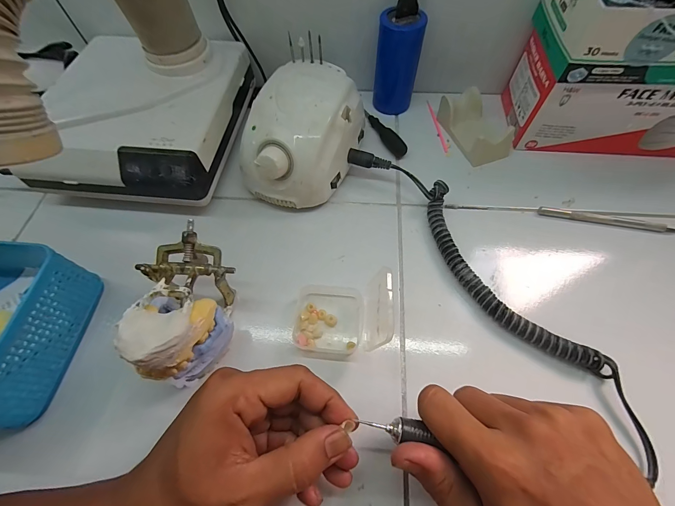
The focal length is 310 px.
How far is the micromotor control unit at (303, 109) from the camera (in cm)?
32.0
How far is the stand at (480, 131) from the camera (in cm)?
36.4
